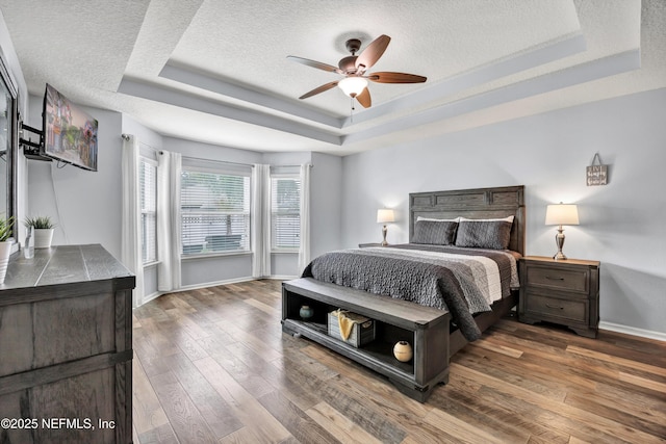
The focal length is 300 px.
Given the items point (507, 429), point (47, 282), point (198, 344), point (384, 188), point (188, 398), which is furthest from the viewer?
point (384, 188)

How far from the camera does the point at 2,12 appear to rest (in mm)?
1866

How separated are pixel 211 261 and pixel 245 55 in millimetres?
3442

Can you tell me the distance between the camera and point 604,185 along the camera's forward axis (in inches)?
126

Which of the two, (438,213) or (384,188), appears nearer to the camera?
(438,213)

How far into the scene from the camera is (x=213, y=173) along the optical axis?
201 inches

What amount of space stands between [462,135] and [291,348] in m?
3.62

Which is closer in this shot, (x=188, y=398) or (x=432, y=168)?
(x=188, y=398)

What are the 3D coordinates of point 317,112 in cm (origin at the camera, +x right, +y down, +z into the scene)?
(-22, -157, 433)

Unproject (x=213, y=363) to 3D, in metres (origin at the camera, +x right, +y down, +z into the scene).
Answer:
(-0.97, 1.15, 2.46)

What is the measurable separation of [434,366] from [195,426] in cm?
152

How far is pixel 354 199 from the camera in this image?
5.80 m

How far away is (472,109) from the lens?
352 centimetres

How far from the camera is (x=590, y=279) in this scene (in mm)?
2957

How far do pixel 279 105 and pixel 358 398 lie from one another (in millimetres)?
3375

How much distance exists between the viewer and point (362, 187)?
566cm

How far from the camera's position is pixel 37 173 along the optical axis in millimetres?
3082

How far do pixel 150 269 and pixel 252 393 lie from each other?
3148 mm

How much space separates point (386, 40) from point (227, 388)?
2644mm

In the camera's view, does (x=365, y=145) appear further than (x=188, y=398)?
Yes

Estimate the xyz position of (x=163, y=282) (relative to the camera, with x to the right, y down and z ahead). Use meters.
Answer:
(-2.53, 0.90, 4.52)

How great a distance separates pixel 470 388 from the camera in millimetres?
2092

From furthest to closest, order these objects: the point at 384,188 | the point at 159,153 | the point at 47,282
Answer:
the point at 384,188 > the point at 159,153 > the point at 47,282
